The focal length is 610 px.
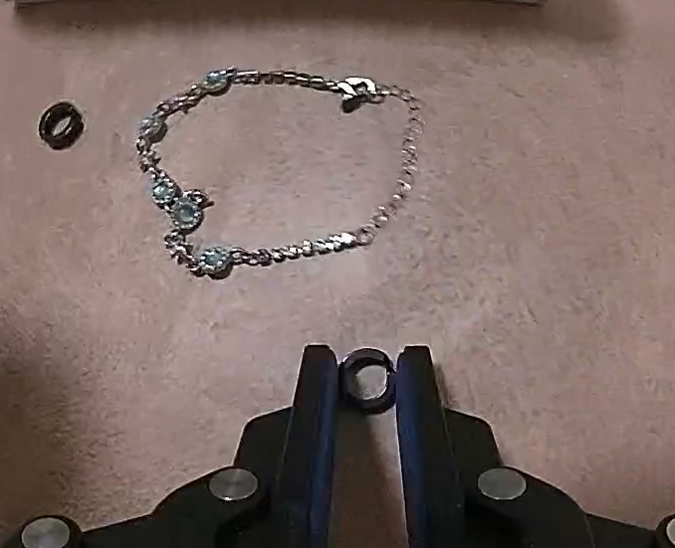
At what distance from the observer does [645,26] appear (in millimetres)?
150

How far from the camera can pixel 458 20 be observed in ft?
0.518

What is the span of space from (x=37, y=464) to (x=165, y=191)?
0.263ft

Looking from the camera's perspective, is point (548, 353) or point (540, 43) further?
point (540, 43)

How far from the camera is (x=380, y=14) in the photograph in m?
0.161

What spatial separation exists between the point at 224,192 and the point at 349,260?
0.122 ft

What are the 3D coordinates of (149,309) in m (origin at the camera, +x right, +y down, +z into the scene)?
(-0.046, 0.009, 0.147)

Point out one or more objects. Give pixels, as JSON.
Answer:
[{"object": "small black ring", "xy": [367, 381]}]

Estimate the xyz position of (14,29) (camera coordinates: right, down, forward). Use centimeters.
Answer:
(-11.5, -8.2, 18.1)

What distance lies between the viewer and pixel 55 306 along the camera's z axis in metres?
0.151

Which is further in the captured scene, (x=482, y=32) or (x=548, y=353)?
(x=482, y=32)

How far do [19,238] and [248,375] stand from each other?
79mm

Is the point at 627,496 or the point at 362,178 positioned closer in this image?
the point at 627,496

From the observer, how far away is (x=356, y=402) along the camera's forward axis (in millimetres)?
134

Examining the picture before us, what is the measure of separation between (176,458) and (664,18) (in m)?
0.178

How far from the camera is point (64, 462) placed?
0.140 meters

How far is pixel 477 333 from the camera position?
0.136 meters

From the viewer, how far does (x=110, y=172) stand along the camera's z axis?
159mm
